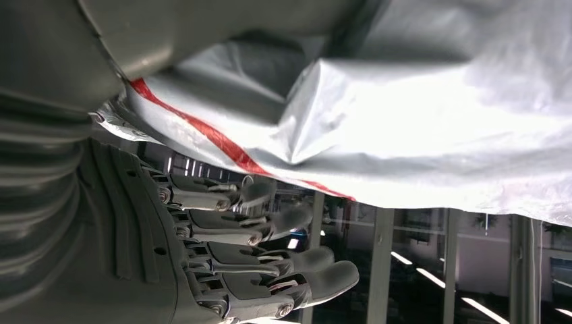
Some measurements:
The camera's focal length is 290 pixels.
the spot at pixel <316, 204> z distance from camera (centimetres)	283.8
